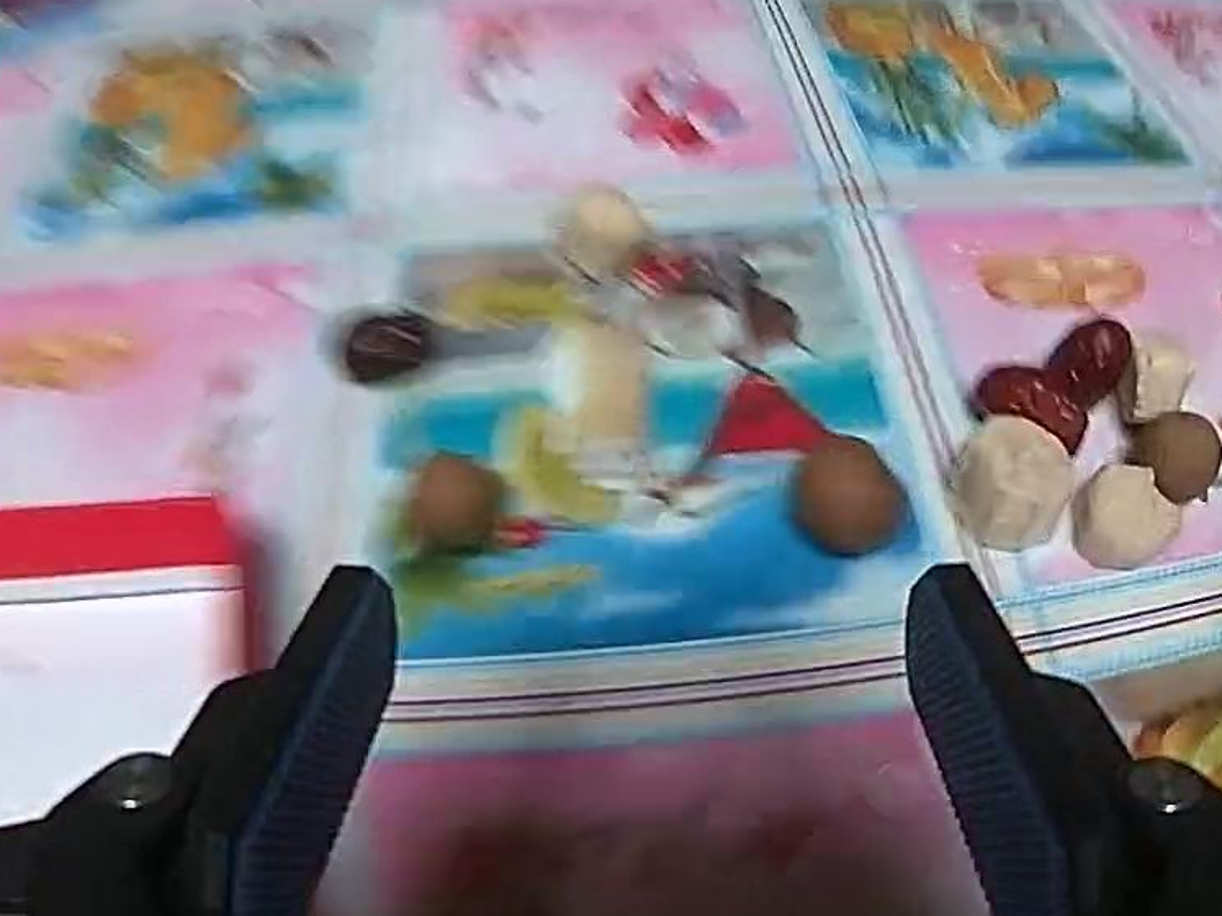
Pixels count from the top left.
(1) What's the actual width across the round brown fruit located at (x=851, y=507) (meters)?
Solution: 0.023 metres
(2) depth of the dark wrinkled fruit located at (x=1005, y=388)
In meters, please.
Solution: 0.228 metres
